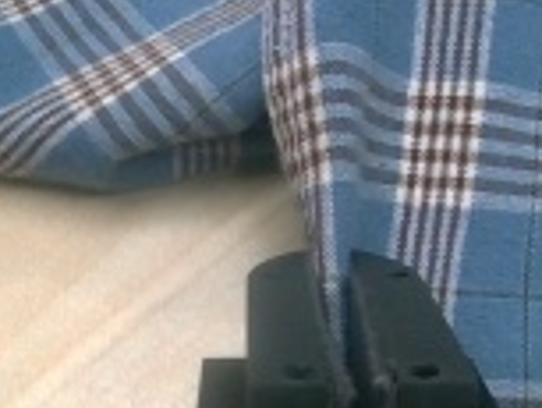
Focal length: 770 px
Input: What's the camera depth reading for the point at (136,26), in millimeters? A rough figure will do. Spell it out.
Output: One hundred thirty-eight millimetres
Input: What's the camera depth reading for the point at (249,161), in millimeters? A rough figure will do. Spell it out.
Output: One hundred thirty-one millimetres
Input: What's the camera depth reading for the point at (501,204), in millimeters? A rough figure will do. Spell it out.
Output: One hundred eighteen millimetres
Input: What's the camera depth reading for the point at (61,360), in millimeters? A rough figure will do. Spell it out.
Output: One hundred sixteen millimetres
Input: What's the camera depth reading for the point at (518,399), in millimeters? A rough figure will do. Spell it out.
Output: One hundred one millimetres
Input: What's the camera depth reading for the point at (210,94), in millimeters? A rough figure will do. Spell it out.
Output: One hundred thirty millimetres
Input: What's the depth of the point at (37,19) in this frame, in millimeters? A rough figure will do. Spell it out.
Output: One hundred forty-one millimetres
